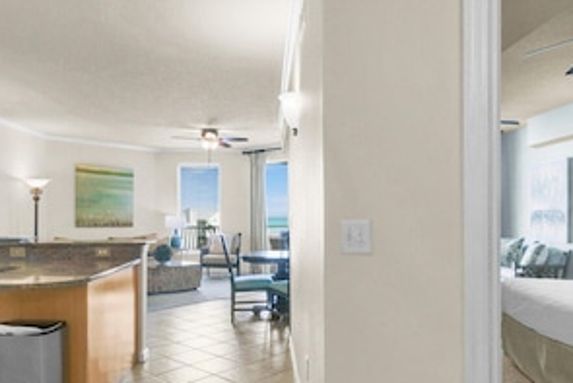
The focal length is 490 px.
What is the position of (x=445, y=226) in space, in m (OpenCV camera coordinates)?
(0.47, 0.11, 1.49)

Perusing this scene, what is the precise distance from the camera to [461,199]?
4.80ft

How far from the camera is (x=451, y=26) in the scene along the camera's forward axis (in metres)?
1.54

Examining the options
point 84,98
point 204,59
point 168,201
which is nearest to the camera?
point 204,59

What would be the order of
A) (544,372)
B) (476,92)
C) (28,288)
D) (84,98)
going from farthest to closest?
(84,98), (544,372), (28,288), (476,92)

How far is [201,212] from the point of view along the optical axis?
32.6ft

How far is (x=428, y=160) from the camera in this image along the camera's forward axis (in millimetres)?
1546

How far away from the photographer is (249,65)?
15.8ft

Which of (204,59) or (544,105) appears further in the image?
(544,105)

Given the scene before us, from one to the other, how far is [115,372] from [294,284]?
4.96 feet

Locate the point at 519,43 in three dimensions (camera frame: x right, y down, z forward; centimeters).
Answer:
(187, -114, 430)

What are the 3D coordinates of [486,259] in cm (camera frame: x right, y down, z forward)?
(57, 20, 142)

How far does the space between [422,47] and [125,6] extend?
2532 mm

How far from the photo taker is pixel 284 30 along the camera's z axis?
395 centimetres

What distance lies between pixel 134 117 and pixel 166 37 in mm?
3047

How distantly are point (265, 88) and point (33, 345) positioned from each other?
12.4 ft

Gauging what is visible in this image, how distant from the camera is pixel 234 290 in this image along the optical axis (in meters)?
5.86

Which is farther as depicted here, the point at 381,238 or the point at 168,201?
the point at 168,201

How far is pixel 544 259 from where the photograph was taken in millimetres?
6047

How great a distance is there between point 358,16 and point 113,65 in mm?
3519

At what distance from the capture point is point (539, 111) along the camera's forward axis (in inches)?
257

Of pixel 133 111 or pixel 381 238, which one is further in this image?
pixel 133 111

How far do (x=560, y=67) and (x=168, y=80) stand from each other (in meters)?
3.72
